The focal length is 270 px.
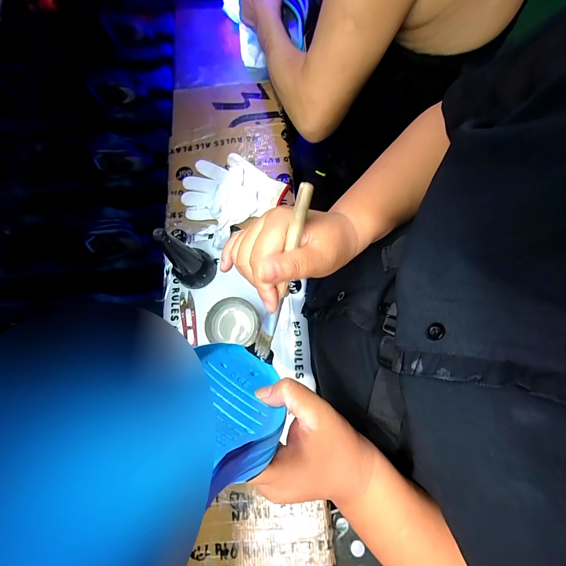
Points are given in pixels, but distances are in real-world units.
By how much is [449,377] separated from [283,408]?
0.386 ft

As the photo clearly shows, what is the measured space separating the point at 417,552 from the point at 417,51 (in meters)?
0.624

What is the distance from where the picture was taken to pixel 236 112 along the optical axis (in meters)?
0.605

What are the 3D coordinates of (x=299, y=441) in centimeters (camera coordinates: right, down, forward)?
(1.2, 11.5, 19.4)

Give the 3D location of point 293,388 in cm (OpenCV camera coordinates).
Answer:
(0.9, 8.3, 21.2)

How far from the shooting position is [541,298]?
15.3cm

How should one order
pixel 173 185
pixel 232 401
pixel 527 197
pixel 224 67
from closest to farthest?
pixel 527 197 → pixel 232 401 → pixel 173 185 → pixel 224 67

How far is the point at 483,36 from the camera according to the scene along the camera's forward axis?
1.391 ft

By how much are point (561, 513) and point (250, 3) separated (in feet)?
2.467

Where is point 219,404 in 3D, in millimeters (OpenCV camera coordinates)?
(-43, 83, 185)

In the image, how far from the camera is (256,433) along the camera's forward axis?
0.562ft

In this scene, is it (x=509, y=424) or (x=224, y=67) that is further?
(x=224, y=67)

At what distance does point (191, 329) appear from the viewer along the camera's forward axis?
462 millimetres

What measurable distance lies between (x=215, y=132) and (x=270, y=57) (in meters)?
0.177

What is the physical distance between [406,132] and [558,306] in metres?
0.248

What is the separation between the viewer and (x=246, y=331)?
0.431 meters

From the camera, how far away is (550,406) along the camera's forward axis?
0.126 meters

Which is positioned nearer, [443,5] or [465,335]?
[465,335]

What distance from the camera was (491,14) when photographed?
1.314 feet

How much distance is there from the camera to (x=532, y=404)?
130 millimetres

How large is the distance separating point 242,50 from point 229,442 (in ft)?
2.720

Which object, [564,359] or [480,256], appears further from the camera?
[480,256]

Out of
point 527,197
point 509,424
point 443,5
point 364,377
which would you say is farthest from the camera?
point 443,5
